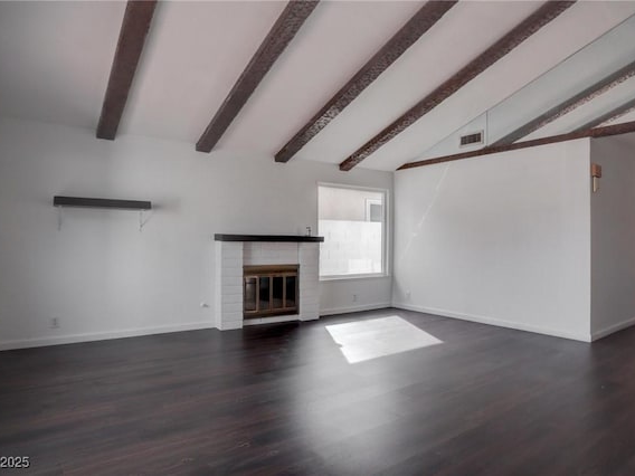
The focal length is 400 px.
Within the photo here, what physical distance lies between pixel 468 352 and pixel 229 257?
3.22 meters

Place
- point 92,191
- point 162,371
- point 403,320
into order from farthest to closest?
point 403,320
point 92,191
point 162,371

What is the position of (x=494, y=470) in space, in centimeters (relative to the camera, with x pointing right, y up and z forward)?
(93, -122, 211)

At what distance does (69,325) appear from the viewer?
471 cm

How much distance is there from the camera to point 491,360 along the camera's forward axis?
4.07 metres

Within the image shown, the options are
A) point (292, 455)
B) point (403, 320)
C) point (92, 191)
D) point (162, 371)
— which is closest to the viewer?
point (292, 455)

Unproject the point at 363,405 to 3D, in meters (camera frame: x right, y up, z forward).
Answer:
(0.34, -1.23, 2.97)

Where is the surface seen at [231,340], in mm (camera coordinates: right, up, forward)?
(-1033, -1238, 4905)

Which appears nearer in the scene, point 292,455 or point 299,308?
point 292,455

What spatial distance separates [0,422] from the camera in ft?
8.79

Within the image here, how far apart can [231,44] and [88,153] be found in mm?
2348

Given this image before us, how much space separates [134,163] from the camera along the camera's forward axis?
510cm

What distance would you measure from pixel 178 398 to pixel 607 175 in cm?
560

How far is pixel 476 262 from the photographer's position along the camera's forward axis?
236 inches

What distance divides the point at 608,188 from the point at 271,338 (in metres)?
4.75

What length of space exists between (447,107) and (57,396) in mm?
5450

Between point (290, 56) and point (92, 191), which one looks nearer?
point (290, 56)

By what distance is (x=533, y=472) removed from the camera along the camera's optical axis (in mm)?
2092

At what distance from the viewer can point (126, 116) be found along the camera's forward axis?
4.71 metres

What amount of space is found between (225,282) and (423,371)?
293cm

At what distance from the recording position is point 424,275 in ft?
22.2

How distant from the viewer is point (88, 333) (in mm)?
4796

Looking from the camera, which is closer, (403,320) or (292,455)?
(292,455)
